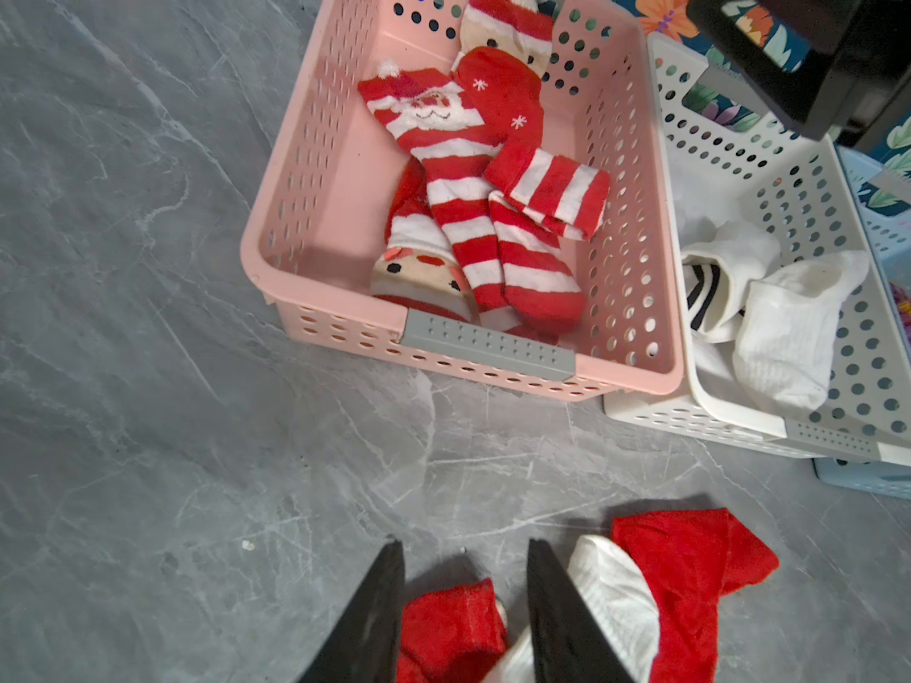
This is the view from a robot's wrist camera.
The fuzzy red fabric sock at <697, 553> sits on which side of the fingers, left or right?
right
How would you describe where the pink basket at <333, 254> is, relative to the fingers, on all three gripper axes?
0.087m left, 0.026m up, 0.176m forward
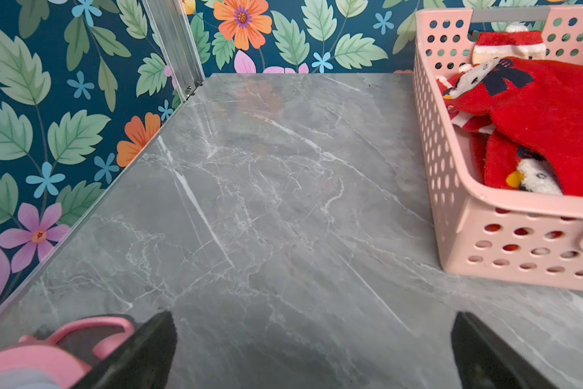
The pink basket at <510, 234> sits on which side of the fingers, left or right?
right
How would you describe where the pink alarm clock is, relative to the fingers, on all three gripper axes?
0.147m left, 0.059m down, 0.013m forward
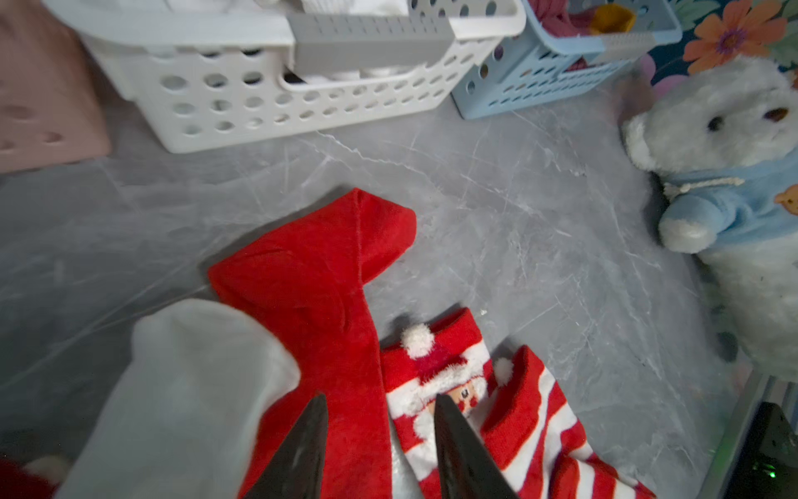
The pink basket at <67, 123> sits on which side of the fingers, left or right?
left
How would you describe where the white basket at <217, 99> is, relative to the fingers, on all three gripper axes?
0.075m left, 0.088m up, 0.078m forward
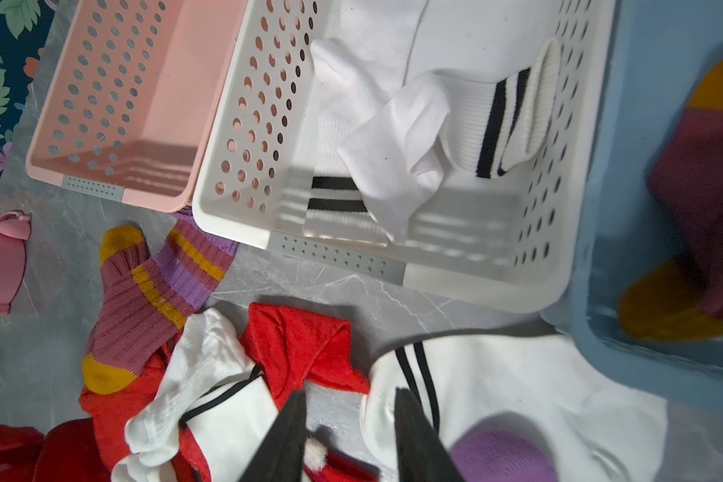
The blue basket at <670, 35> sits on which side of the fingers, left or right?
right
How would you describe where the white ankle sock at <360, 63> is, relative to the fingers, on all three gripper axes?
0.014m right, 0.110m up, 0.227m forward
